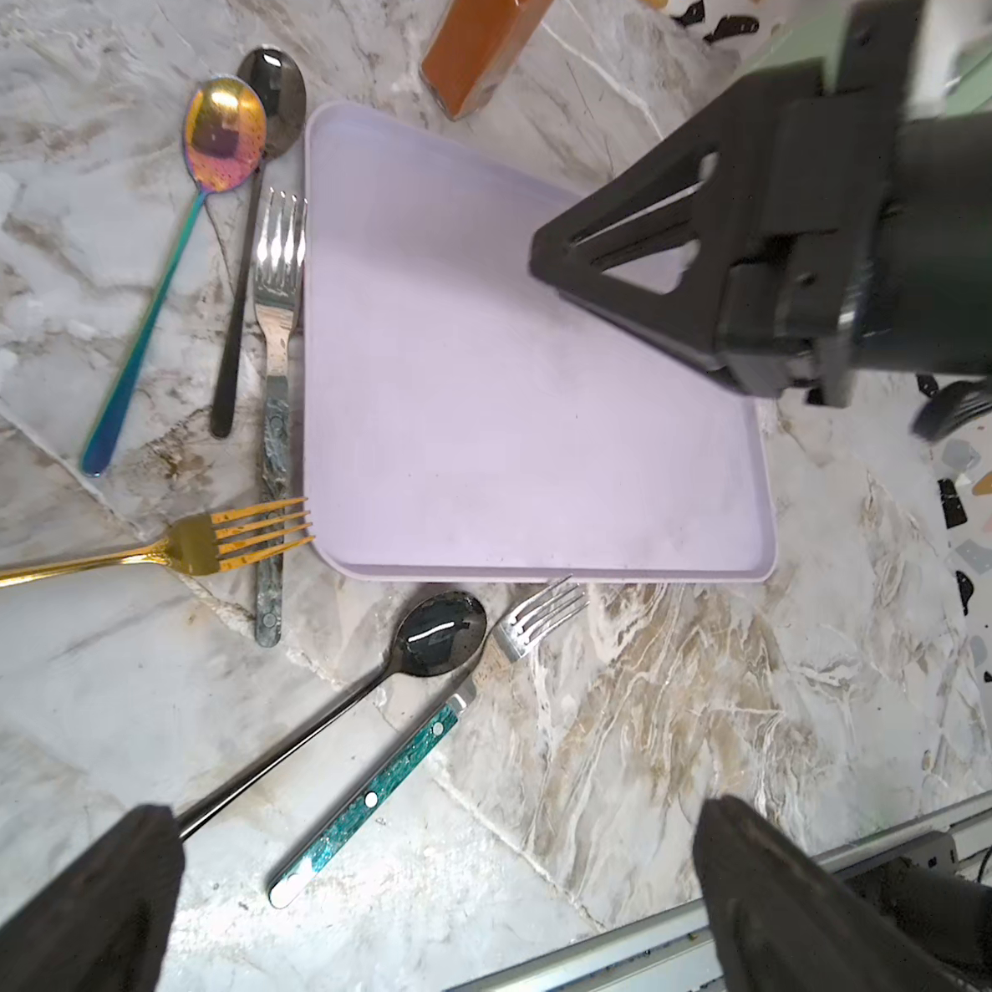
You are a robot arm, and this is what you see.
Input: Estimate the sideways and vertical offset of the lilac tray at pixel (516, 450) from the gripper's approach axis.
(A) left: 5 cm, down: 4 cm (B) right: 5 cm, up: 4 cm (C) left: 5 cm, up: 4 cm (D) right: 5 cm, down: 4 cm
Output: (D) right: 5 cm, down: 4 cm
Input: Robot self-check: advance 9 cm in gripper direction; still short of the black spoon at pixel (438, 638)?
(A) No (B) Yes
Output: (B) Yes
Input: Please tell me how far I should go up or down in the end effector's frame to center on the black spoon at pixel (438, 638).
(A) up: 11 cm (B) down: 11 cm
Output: (B) down: 11 cm
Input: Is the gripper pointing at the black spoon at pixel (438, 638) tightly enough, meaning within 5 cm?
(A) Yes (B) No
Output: (B) No
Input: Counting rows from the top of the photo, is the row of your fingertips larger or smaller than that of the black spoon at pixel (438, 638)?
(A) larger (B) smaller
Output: (A) larger
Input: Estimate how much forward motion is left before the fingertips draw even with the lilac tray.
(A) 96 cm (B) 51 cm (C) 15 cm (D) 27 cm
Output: (D) 27 cm
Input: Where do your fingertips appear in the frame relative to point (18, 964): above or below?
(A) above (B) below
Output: (A) above
